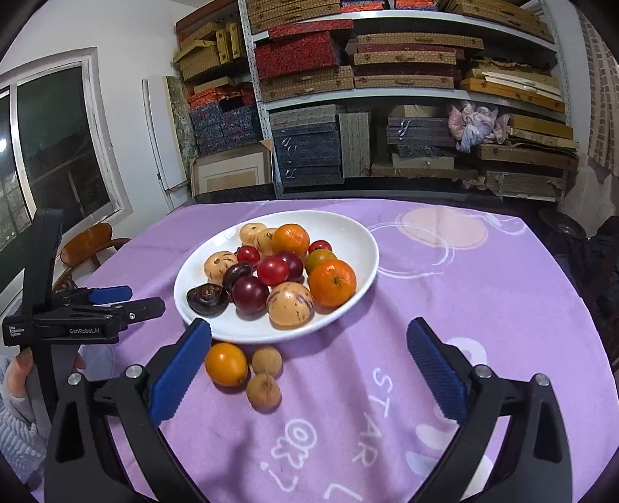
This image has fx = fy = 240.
Q1. The spot at (264,345) is how far from the spot at (367,279)? Measure in millimetres. Format: JSON
A1. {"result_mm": 117}

Q2. Camera-to-spot at (229,60) range? Measure in millimetres. Format: JSON
A2. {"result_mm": 1153}

Q3. Less than 450 mm from the camera: is that where the spot at (322,330) is? Format: JSON
A3. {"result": true}

Q4. How far into the scene is the spot at (367,279), counting from the camera? Measure in millimetres. Format: JSON
A4. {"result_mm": 232}

Q5. Estimate the distance between the camera and the spot at (180,143). Measure in millimetres. Format: JSON
A5. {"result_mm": 1441}

